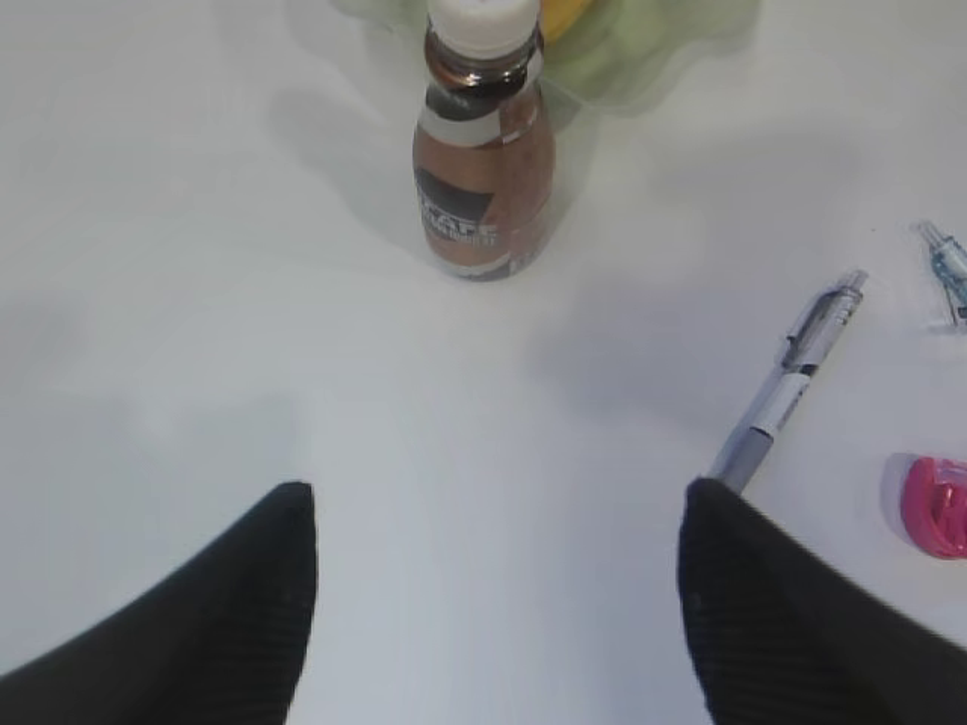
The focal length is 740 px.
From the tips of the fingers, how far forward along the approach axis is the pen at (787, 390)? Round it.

about 8in

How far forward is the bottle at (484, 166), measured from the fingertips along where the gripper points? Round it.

about 7in

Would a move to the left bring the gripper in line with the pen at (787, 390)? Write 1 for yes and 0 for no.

0

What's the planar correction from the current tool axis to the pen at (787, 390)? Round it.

right by 5in, then down by 3in

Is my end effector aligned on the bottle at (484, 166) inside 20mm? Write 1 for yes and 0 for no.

0

